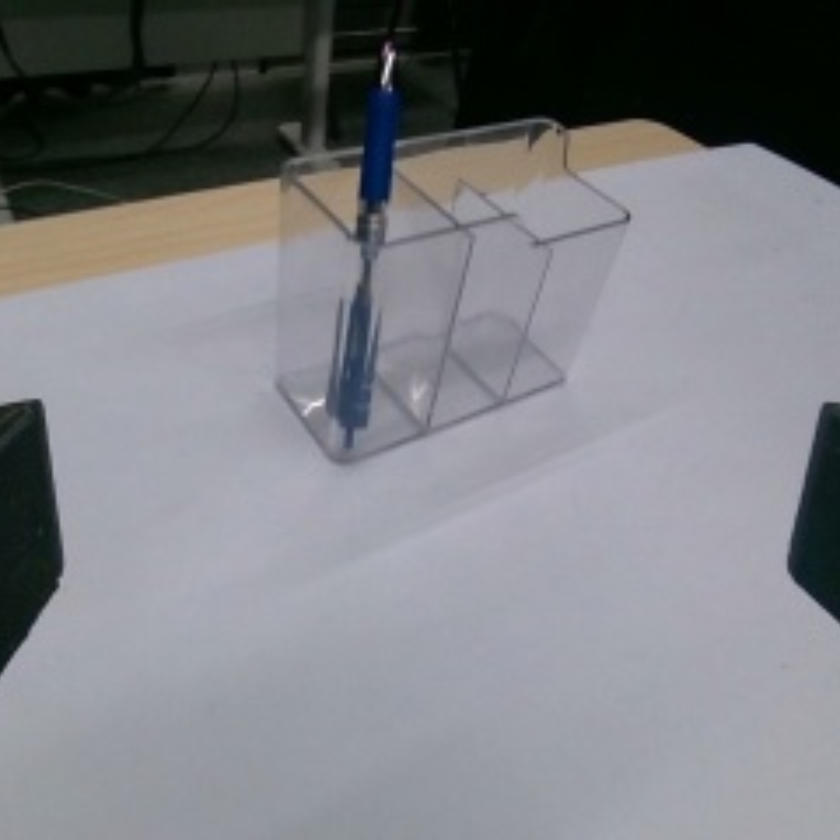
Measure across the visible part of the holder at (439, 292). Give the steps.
Actual span ~ 13.6 cm
Edge pixels: (277, 317), (612, 261)
Apparent span = sqrt((612 - 277)**2 + (317 - 261)**2) = 340 px
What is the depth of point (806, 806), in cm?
22.8
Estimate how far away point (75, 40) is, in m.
1.463
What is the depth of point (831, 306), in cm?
43.7
